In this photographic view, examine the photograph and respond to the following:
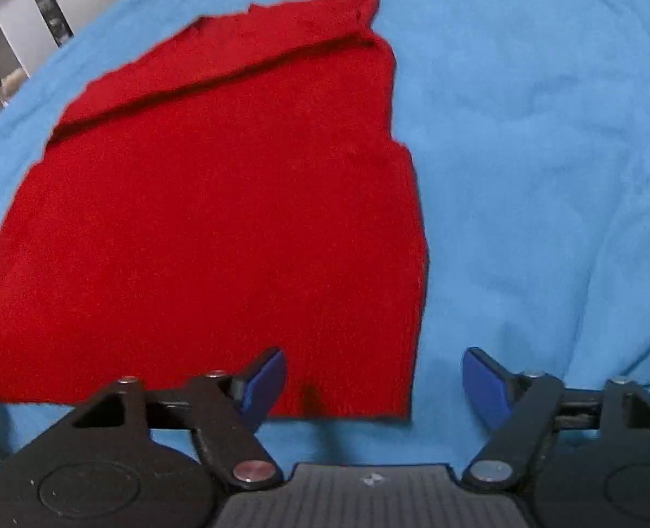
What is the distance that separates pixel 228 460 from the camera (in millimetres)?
61

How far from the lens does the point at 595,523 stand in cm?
3.6

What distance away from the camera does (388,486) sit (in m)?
0.053

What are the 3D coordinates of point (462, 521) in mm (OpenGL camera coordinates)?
(18, -35, -43)

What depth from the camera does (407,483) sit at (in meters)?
0.053

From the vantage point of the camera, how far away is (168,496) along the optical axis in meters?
0.048

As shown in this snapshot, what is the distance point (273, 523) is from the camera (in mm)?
46

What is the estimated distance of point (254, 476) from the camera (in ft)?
0.183

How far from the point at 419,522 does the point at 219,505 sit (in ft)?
0.093

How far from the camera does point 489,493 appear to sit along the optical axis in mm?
49

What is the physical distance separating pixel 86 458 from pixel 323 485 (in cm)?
4.1

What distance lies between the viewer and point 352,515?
0.047 meters

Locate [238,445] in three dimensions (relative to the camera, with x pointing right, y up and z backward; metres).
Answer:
(-0.016, -0.033, -0.066)

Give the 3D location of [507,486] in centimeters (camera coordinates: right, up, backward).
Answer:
(2.7, -3.4, -4.9)
